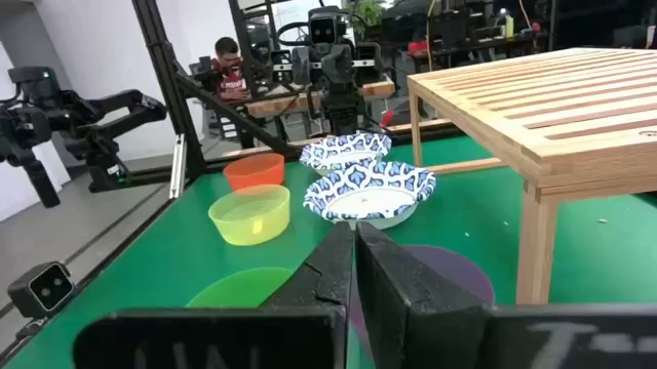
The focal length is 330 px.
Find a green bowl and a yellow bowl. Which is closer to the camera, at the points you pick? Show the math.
Green bowl: at (240, 291), depth ≈ 33.0 cm
Yellow bowl: at (244, 229), depth ≈ 46.0 cm
Comparison: 33.0 < 46.0
Closer to the camera: green bowl
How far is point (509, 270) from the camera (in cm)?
32.8
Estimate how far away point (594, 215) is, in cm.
38.4
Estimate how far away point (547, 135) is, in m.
0.188
